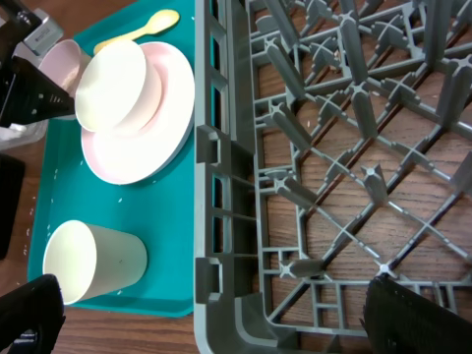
**How far is the spoon at pixel [166, 18] displaced vertically from the end effector's aim, in the end effector frame?**
8.6 cm up

**Work out how far the spoon at pixel [166, 18] is from the camera's viewpoint.**
42.5 cm

**Give the along-axis distance from the fingertip plane to the cup at pixel [95, 256].**
15.9 cm

**Estimate how far the spoon at pixel [166, 18] sits to the left or right of the gripper tips.**
6.4 cm left

